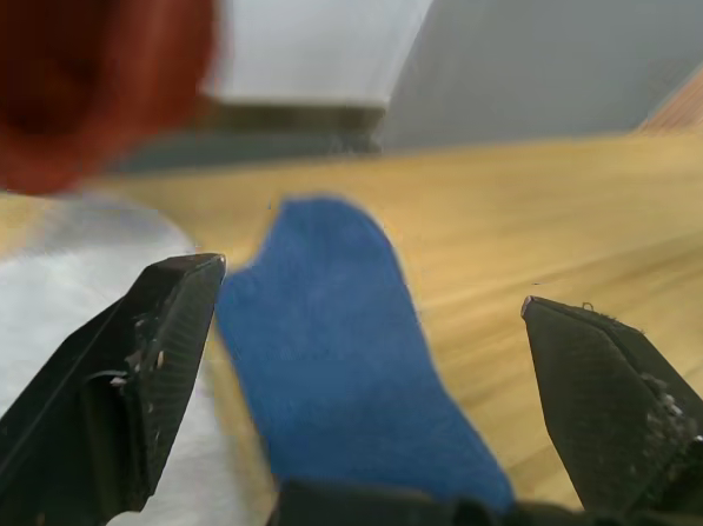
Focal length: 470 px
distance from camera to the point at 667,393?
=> 6.5cm
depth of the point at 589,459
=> 7.9cm
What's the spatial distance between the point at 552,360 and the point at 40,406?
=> 8.8cm
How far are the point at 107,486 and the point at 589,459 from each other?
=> 7.7cm
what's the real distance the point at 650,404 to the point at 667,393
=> 0.3cm
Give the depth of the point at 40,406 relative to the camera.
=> 5.6cm
